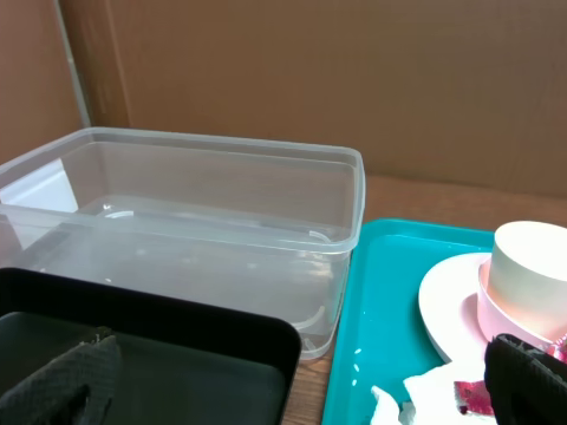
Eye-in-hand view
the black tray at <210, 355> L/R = left
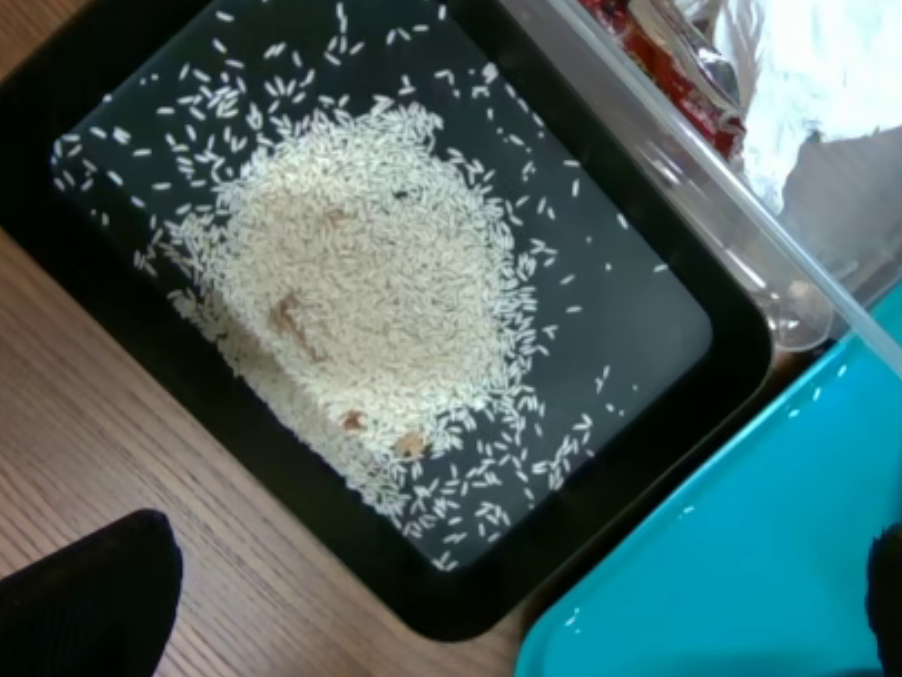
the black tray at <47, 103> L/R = left
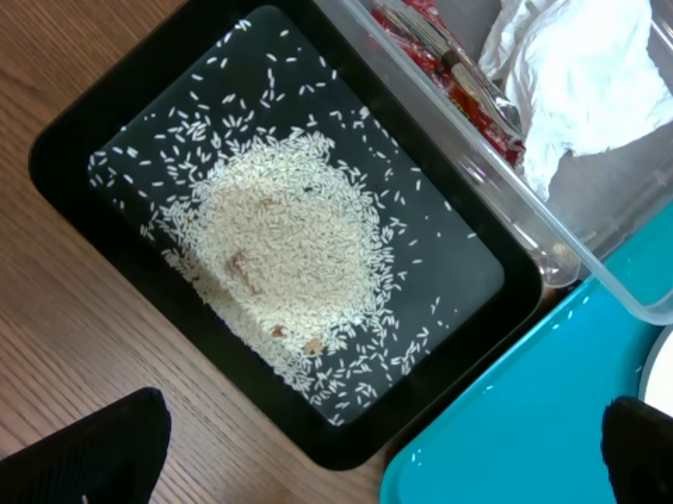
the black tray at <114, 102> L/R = left
